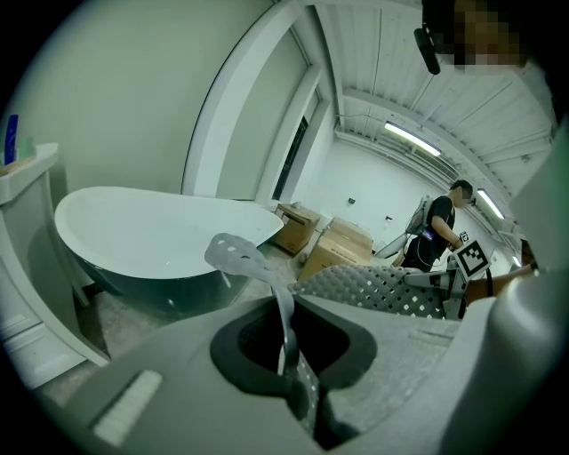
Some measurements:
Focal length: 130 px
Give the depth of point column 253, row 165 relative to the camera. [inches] 53.6in
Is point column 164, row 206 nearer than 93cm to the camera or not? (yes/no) yes
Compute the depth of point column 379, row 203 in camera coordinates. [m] 2.703m
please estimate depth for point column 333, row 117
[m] 2.092m
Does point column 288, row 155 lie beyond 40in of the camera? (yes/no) yes
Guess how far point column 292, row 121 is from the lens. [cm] 130.4cm
